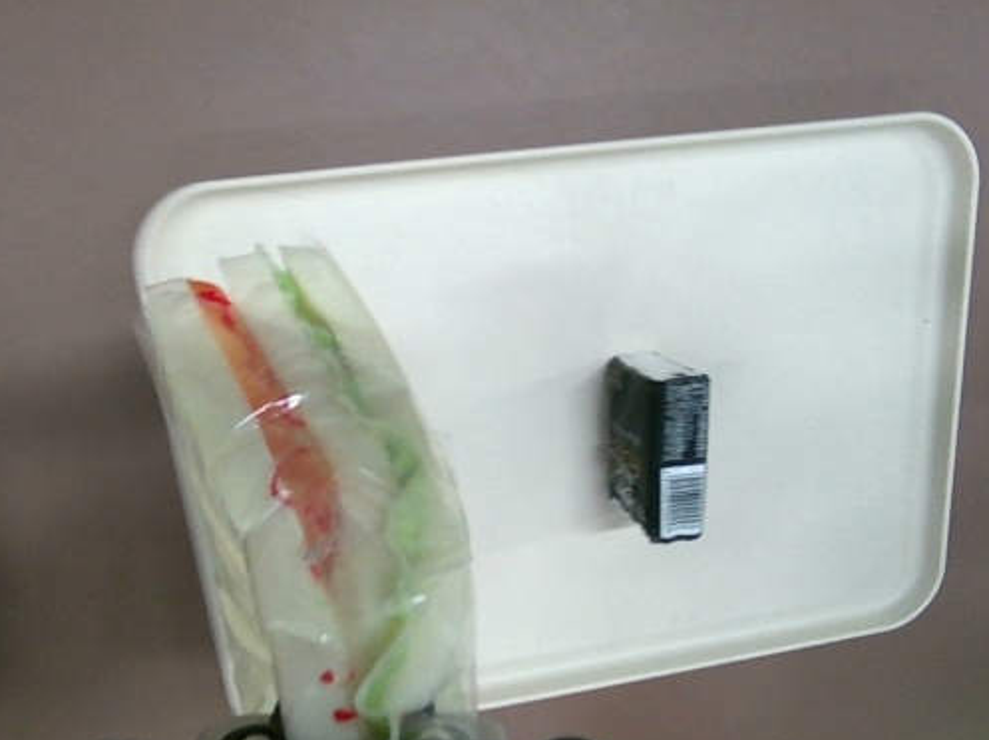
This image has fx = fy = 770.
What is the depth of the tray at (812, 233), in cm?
39.1
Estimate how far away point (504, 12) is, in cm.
31.8
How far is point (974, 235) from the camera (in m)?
0.378
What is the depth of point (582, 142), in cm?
33.7
